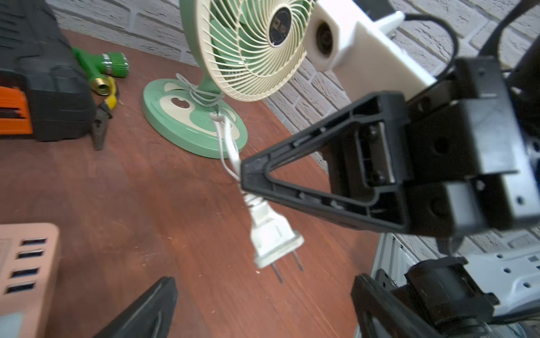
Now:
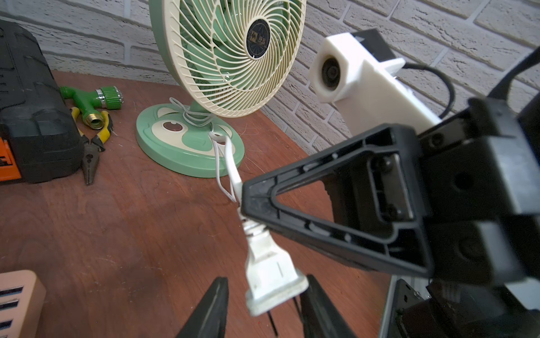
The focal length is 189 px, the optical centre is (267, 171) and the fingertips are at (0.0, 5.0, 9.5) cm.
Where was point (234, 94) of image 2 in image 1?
[249, 78]
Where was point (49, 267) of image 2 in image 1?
[63, 225]
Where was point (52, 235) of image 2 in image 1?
[64, 195]
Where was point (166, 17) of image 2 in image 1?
out of view
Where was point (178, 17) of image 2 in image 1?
out of view
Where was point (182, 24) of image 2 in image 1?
out of view
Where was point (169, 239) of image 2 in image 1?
[177, 212]
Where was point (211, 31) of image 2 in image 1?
[238, 11]
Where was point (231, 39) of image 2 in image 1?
[255, 22]
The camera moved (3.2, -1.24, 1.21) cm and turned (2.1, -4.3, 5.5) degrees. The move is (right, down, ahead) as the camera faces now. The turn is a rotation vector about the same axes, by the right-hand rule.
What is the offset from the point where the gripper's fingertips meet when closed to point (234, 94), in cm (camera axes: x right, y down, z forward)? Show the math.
Match in image 1: (249, 78)
Lens distortion: small
With the camera's turn undone = (249, 78) rotated by (-2.1, 4.3, -5.5) degrees = (255, 88)
Shift in x = 255 - 234 = 21 px
Pixels from centre = 255 - 267 = -12 px
Depth = (focal length * move right - pixels from centre * move ahead) / shift = (189 * 3.2 - (-12) * 1.21) / 21 = (604.8 - (-14.52)) / 21 = 619.32 / 21 = 29.5 cm
Right of the camera: about -5.0 cm
Down from the camera: about -11.2 cm
Offset = (right, down, depth) - fingertips = (-5.0, -11.2, 29.5) - (0.0, 5.0, 9.5) = (-5.0, -16.2, 20.0) cm
Between the fingers? no
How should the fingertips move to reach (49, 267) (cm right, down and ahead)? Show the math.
Match in image 1: (63, 225)
Lens distortion: small
With the camera's turn undone = (63, 225) rotated by (-2.1, 4.3, -5.5) degrees = (95, 246)
Shift in x = 95 - 49 = 46 px
Pixels from centre = 95 - 267 = -172 px
Depth = (focal length * move right - pixels from centre * move ahead) / shift = (189 * 3.2 - (-172) * 1.21) / 46 = (604.8 - (-208.12)) / 46 = 812.92 / 46 = 17.7 cm
Right of the camera: about -20.5 cm
Down from the camera: about 8.4 cm
Offset = (right, down, depth) - fingertips = (-20.5, 8.4, 17.7) - (0.0, 5.0, 9.5) = (-20.5, 3.4, 8.2) cm
Between the fingers? no
